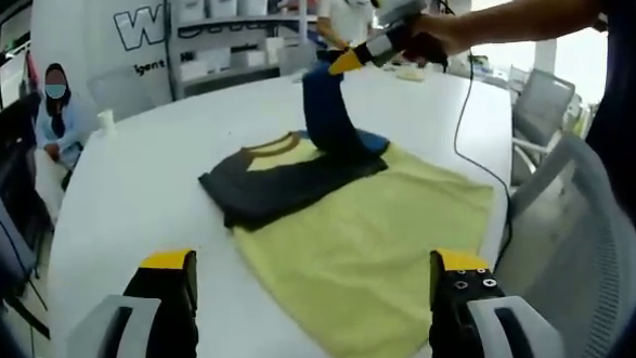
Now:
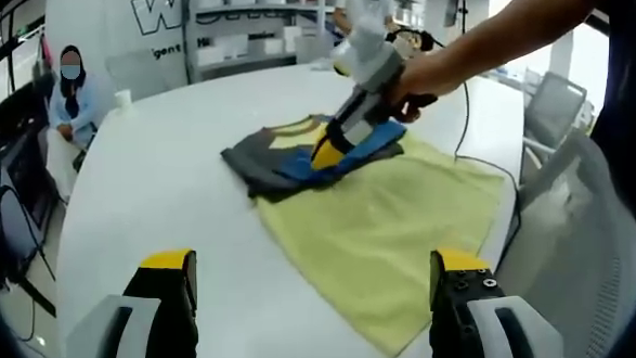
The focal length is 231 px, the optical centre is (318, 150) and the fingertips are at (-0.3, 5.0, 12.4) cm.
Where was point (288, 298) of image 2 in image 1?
[271, 332]
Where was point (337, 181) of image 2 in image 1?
[318, 204]
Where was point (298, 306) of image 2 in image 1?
[280, 340]
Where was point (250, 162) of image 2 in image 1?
[228, 187]
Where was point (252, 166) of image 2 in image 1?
[230, 191]
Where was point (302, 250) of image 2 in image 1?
[282, 281]
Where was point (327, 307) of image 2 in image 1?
[311, 343]
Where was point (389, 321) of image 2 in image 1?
[374, 353]
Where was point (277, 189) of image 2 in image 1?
[255, 216]
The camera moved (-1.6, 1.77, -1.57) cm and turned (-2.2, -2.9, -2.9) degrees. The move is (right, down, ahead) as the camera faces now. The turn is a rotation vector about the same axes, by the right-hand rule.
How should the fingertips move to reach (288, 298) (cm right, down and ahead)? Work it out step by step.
Same point in image 1: (271, 332)
Lens distortion: too large to triangulate
Estimated depth ≈ 17.7 cm
Right of the camera ≈ -2.7 cm
Down from the camera ≈ 13.5 cm
Offset = (right, down, depth) - fingertips = (-2.7, 13.5, 17.7) - (-0.3, 5.0, 12.4) = (-2.4, 8.5, 5.3) cm
Is that point where the fingertips would close? no
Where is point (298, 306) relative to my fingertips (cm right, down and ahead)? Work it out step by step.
Same point in image 1: (280, 340)
Lens distortion: too large to triangulate
Estimated depth ≈ 17.0 cm
Right of the camera ≈ -1.8 cm
Down from the camera ≈ 13.8 cm
Offset = (right, down, depth) - fingertips = (-1.8, 13.8, 17.0) - (-0.3, 5.0, 12.4) = (-1.5, 8.8, 4.6) cm
Is that point where the fingertips would close? no
